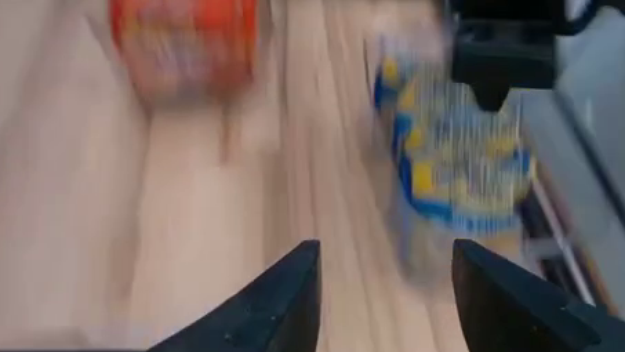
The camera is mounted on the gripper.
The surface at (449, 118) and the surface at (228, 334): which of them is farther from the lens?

the surface at (449, 118)

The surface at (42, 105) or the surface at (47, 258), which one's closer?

the surface at (47, 258)

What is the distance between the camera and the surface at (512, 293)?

2.9 in

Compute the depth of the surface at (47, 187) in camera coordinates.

17.1 in

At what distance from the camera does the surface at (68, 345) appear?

14.2 in

